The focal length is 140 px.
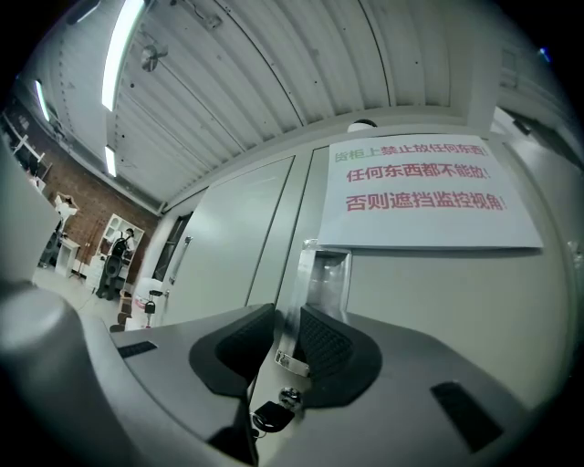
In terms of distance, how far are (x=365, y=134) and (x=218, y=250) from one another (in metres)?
0.253

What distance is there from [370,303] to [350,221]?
0.195 ft

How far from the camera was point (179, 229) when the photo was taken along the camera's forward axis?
2.630 metres

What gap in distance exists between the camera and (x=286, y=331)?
102 mm

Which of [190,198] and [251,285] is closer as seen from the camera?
[251,285]

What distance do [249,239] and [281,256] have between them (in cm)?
5.2

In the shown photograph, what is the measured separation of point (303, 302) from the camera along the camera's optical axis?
4.10 inches

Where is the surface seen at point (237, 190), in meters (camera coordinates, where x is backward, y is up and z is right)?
(-0.231, 0.083, -0.092)

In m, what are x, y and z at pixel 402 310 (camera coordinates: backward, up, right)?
(-0.062, -0.044, 0.067)

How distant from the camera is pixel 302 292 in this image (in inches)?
4.21

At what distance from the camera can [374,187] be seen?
0.104m

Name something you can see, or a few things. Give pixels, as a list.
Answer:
- key [272, 415]

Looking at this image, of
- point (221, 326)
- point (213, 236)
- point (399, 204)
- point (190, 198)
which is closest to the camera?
point (221, 326)

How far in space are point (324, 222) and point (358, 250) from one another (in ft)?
0.116

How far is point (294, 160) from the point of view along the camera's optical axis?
18.6cm

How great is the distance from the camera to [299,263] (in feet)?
0.379

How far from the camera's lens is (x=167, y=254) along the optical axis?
2434mm

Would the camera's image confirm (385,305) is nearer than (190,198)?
Yes
